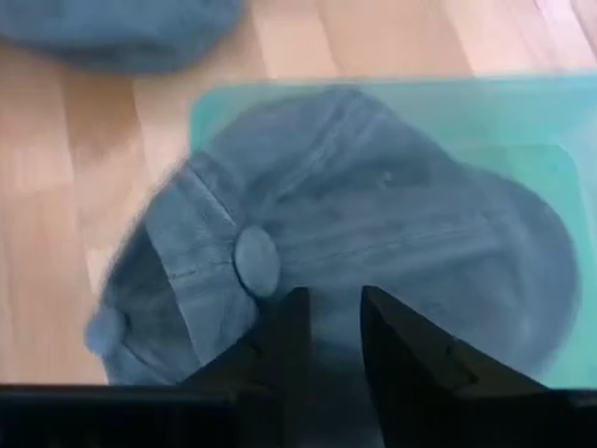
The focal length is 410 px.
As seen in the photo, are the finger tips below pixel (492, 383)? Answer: No.
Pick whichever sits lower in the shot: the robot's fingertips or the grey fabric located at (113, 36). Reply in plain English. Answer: In the shot, the robot's fingertips appear lower than the grey fabric located at (113, 36).
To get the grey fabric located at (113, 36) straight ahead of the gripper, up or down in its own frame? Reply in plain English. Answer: To aim directly at the grey fabric located at (113, 36), the end effector must shift, in its own frame, up.
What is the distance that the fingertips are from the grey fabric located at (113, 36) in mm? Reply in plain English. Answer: From the end effector fingertips to the grey fabric located at (113, 36) it is 214 millimeters.
